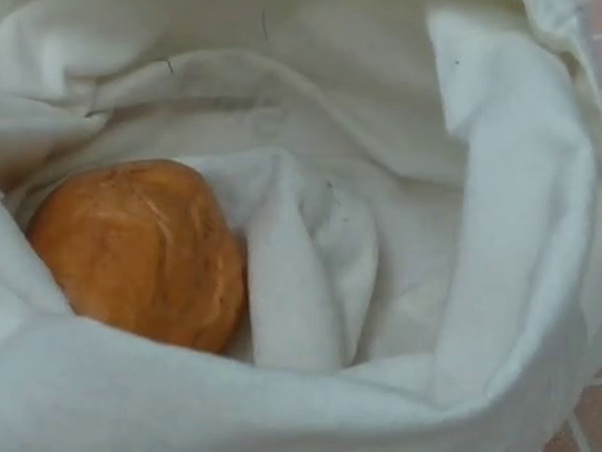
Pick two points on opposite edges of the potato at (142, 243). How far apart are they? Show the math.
Actual size ≈ 5.9 cm
Edges: (38, 211), (248, 277)
Apparent size = √((248 − 38)² + (277 − 211)²) = 220 px
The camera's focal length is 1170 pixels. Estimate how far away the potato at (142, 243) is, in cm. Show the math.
Depth = focal length × actual size ÷ apparent size = 1170 × 5.9 ÷ 220 = 31.4 cm
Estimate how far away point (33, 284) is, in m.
0.252
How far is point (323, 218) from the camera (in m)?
0.342
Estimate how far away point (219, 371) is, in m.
0.211
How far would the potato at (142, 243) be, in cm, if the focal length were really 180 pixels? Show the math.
Depth = focal length × actual size ÷ apparent size = 180 × 5.9 ÷ 220 = 4.8 cm
